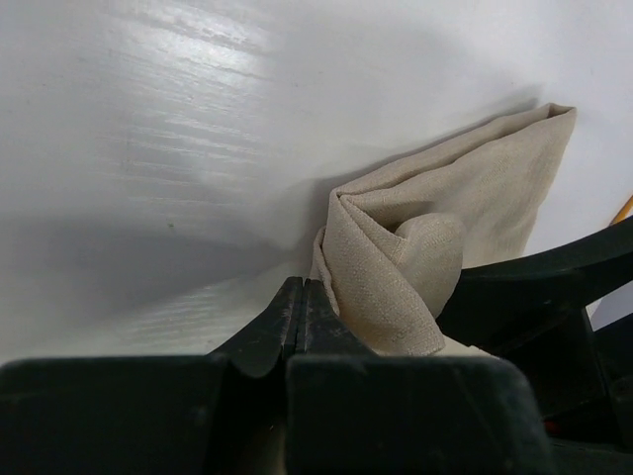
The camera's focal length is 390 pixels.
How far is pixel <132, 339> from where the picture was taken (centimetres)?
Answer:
Around 13.6 cm.
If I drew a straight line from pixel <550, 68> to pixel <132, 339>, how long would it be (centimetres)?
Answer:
25.2 cm
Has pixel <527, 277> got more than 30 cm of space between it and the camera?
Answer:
No
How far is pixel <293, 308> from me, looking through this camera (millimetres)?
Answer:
Somewhere near 109 mm.
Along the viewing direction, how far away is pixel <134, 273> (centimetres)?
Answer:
It's 12.5 cm away.
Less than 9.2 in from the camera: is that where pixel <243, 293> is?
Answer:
Yes
